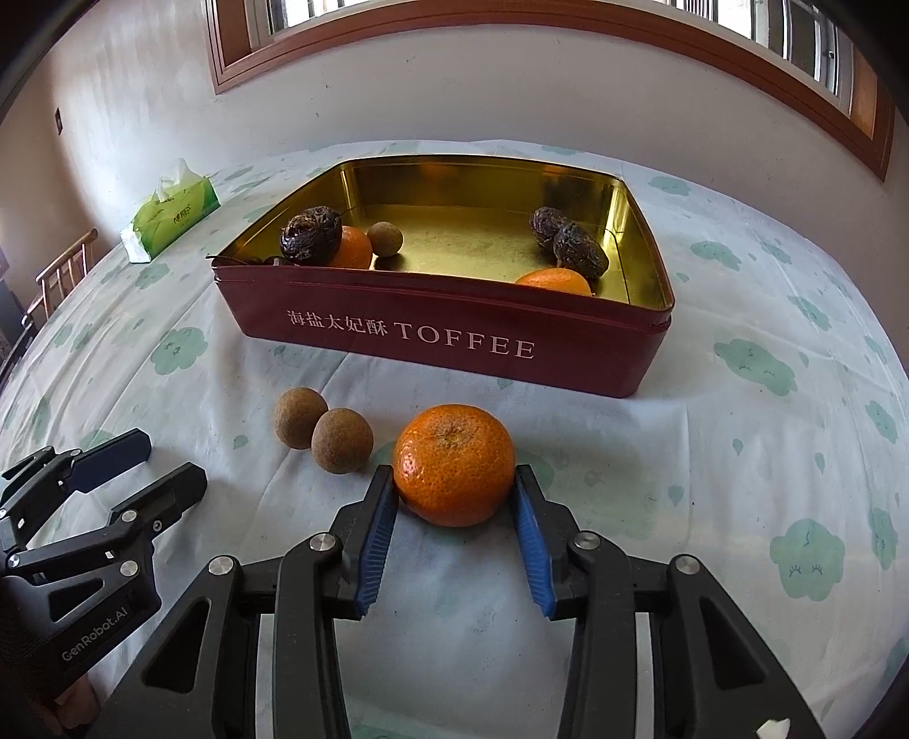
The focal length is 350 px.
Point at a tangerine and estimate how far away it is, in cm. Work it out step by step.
Pixel: (453, 457)
Opposite edges: (392, 465), (514, 465)
Apparent span = 514 − 392 = 122 px
Real span ≈ 3.9 cm
Distance = focal length × real span / apparent span = 350 × 3.9 / 122 = 11.2 cm
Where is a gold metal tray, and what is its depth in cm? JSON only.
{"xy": [462, 211], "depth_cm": 26.8}
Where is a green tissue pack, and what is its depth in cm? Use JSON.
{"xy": [181, 201], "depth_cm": 30.4}
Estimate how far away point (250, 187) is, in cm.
40.6
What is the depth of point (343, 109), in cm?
53.5
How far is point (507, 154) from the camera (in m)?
0.382
